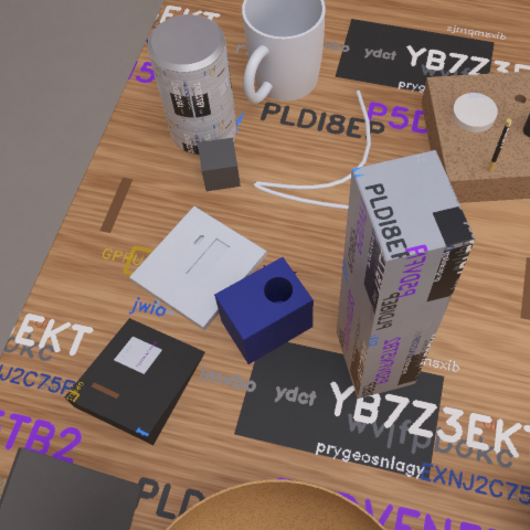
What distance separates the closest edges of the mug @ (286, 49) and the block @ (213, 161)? 1.7 in
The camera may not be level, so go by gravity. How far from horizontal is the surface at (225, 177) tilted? 90°
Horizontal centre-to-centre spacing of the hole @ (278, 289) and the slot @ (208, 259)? 3.3 in
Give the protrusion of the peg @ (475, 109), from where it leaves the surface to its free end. 0.3 in
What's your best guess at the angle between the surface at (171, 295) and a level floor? 0°
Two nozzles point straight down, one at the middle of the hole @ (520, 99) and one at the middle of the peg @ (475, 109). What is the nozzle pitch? 2.0 in
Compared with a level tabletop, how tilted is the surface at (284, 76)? 86°
